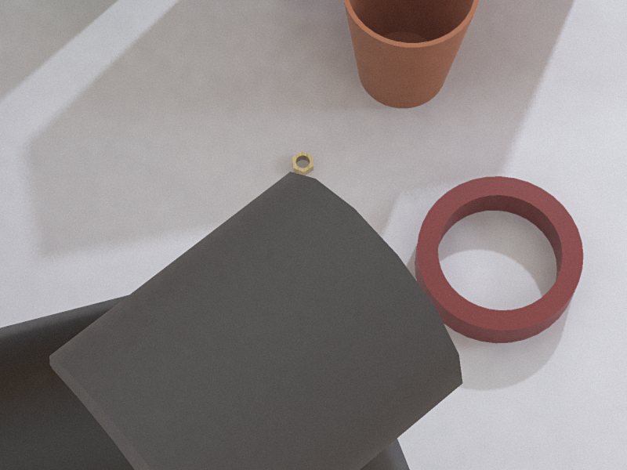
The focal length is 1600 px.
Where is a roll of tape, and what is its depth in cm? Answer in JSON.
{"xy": [521, 205], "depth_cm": 99.8}
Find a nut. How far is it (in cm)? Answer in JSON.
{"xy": [305, 157], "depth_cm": 102.4}
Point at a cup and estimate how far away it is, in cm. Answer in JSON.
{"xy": [404, 63], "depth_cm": 96.6}
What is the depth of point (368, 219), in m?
1.011
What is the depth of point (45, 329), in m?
0.616
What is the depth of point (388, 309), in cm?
55.5
